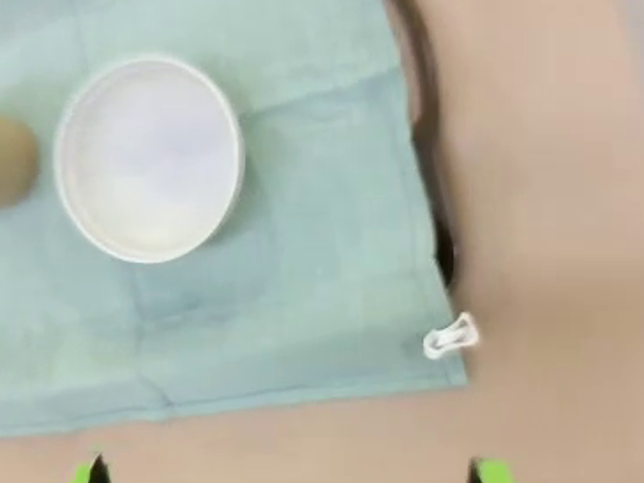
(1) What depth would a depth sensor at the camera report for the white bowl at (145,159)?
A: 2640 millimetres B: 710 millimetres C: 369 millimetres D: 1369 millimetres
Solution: C
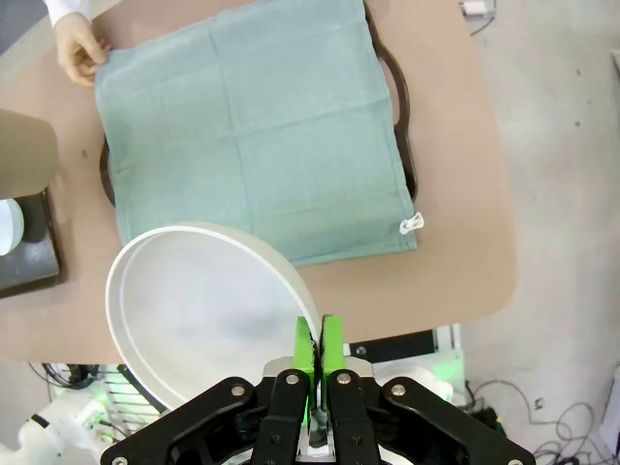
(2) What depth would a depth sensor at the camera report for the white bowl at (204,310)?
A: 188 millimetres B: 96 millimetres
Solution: A
